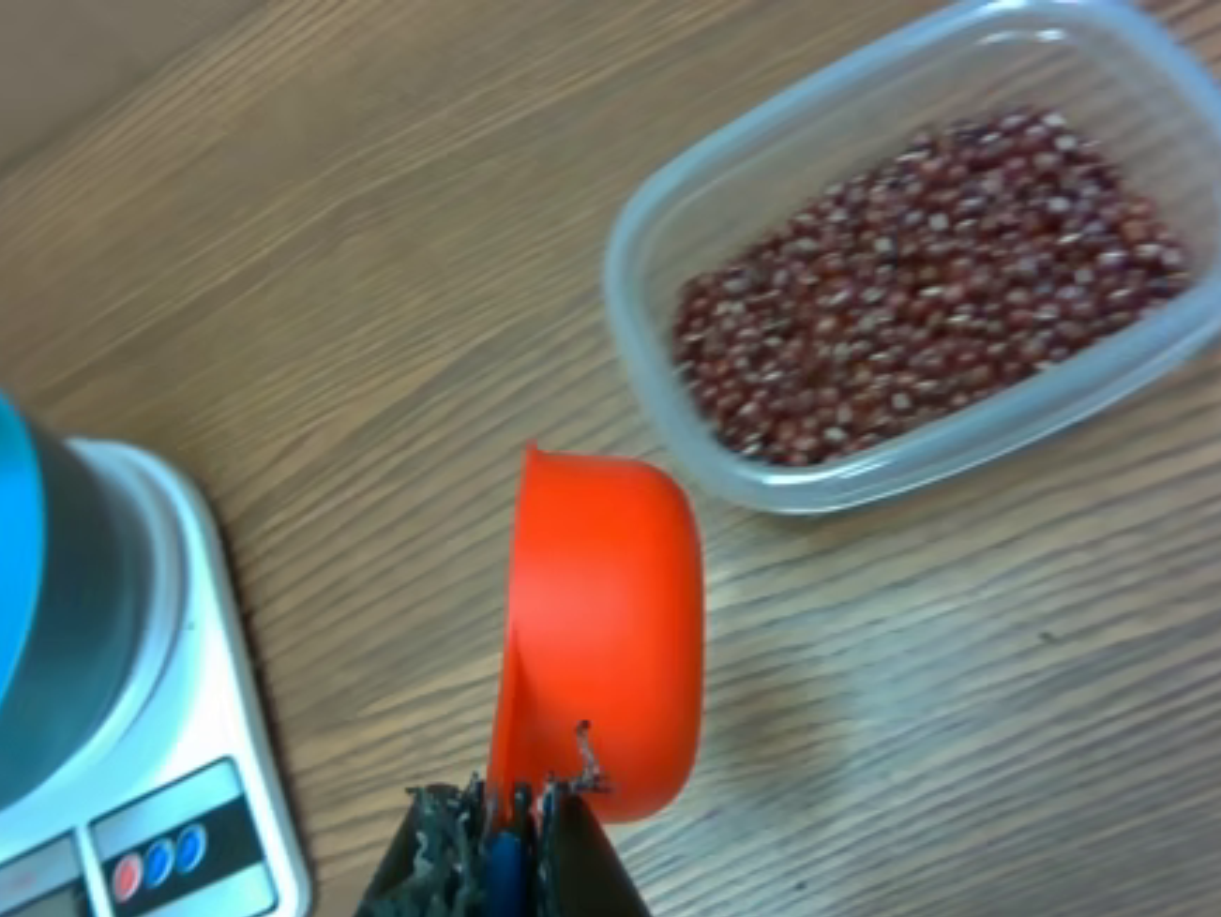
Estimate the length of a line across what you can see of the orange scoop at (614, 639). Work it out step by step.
True size: about 2.8 cm
Edge pixels: (509, 628), (702, 649)
Size in pixels = sqrt((702 - 509)^2 + (649 - 628)^2) = 194 px
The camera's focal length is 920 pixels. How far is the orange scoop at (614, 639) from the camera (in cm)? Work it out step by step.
Depth = focal length * true size / size in pixels = 920 * 2.8 / 194 = 13.3 cm
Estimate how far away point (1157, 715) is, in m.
0.251
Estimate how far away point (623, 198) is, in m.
0.360
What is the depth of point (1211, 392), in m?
0.269
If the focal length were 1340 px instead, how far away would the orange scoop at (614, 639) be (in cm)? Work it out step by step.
Depth = focal length * true size / size in pixels = 1340 * 2.8 / 194 = 19.3 cm
